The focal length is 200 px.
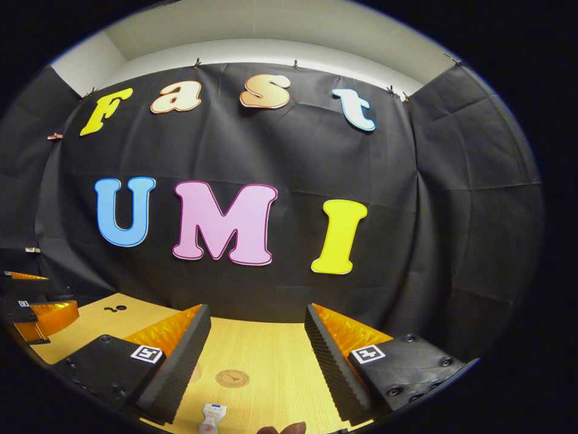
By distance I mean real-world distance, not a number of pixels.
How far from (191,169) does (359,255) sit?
2.330ft

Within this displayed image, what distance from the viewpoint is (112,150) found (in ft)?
1.65

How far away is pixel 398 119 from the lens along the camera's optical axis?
2.309 feet

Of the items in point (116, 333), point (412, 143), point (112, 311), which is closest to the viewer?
point (116, 333)

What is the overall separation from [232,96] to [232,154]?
0.29 meters

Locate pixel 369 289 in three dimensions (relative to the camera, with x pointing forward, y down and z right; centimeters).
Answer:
(72.3, 33.8, 35.8)

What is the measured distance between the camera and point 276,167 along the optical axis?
0.63m

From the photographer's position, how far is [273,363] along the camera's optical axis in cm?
40.4

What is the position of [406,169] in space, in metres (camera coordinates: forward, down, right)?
(0.708, -0.231, 0.521)

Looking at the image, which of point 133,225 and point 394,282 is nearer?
point 133,225

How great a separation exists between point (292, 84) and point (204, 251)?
0.83 metres

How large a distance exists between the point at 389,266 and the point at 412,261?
111mm

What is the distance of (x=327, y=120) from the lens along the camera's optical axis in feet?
2.13

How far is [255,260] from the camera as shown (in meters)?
0.65

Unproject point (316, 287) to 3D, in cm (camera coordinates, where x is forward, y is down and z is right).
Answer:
(69.6, 30.6, 11.4)

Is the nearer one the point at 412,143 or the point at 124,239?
the point at 124,239

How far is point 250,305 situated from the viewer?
2.204ft

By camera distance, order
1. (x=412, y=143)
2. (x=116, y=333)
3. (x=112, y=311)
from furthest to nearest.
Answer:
(x=412, y=143), (x=112, y=311), (x=116, y=333)

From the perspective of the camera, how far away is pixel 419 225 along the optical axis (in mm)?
690

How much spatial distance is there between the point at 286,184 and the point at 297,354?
0.63m

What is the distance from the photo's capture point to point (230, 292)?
654 mm

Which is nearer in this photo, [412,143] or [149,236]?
[149,236]

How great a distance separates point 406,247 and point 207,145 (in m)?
0.90
